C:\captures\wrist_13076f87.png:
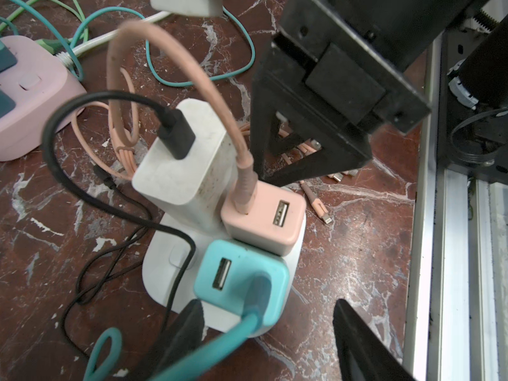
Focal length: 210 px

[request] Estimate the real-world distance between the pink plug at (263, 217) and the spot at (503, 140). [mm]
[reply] About 255 mm apart.
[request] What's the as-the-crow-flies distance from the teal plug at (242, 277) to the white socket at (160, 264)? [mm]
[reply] They're about 74 mm apart.
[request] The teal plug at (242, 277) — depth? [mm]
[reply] Roughly 94 mm.
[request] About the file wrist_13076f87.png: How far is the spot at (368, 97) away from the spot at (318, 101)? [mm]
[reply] Best guess: 22 mm.
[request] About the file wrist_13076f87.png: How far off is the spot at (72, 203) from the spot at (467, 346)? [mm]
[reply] Around 326 mm, point to point.
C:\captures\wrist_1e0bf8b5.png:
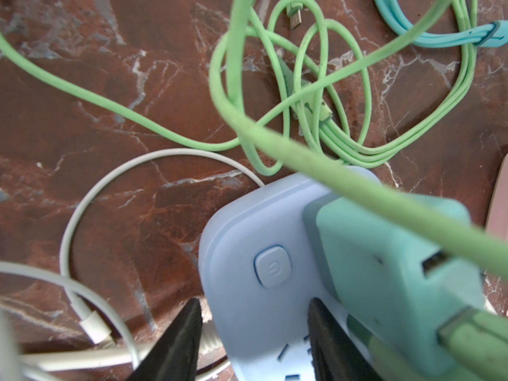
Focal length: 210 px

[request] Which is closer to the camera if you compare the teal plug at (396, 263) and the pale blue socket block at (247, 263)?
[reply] Looks like the teal plug.
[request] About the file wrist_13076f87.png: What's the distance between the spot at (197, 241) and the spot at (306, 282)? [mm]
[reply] About 88 mm apart.
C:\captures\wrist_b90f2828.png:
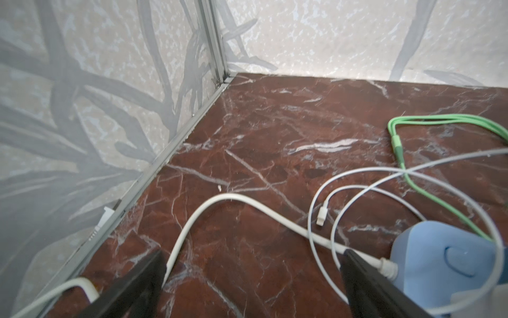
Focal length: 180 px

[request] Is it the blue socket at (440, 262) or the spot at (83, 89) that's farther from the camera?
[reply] It would be the spot at (83, 89).
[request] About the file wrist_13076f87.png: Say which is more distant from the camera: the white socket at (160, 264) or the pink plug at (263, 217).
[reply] The white socket is more distant.
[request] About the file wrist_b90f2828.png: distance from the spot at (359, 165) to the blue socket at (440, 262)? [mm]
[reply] approx 114 mm
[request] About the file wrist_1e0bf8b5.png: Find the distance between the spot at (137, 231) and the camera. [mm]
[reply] 105 mm or so.
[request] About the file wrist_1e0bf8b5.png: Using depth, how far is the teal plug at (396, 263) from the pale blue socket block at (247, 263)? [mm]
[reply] roughly 52 mm
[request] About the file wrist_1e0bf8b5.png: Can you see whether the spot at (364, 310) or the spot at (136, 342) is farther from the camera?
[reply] Farther: the spot at (136, 342)
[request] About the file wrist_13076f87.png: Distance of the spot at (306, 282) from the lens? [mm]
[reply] It's roughly 164 mm from the lens.
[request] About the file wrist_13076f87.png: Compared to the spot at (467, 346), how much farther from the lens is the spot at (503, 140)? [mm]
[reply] Around 42 mm deeper.
